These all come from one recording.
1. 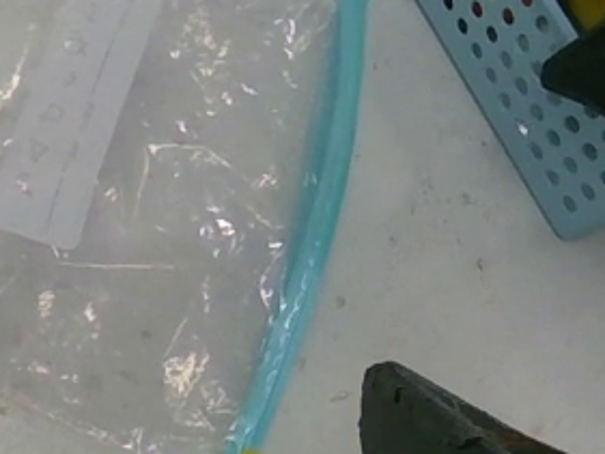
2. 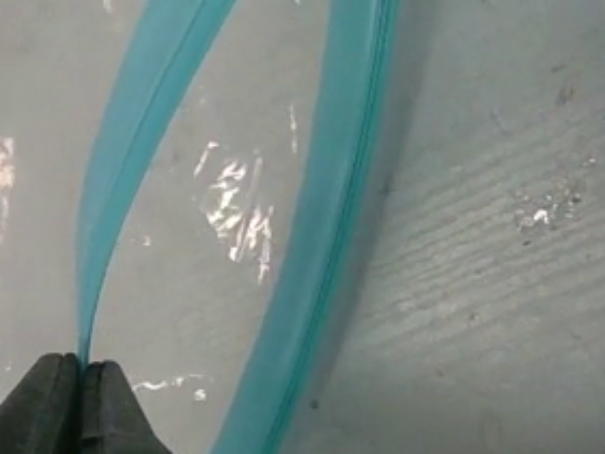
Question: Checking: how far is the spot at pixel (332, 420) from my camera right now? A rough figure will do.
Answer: 20 cm

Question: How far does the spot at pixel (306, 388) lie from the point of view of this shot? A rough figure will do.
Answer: 20 cm

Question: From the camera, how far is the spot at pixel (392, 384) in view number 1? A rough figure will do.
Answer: 14 cm

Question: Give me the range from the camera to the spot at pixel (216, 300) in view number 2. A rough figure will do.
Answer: 21 cm

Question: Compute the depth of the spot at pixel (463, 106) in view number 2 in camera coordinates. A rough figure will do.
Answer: 19 cm

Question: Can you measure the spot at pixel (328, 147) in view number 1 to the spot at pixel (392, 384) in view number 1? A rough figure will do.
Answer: 30 cm

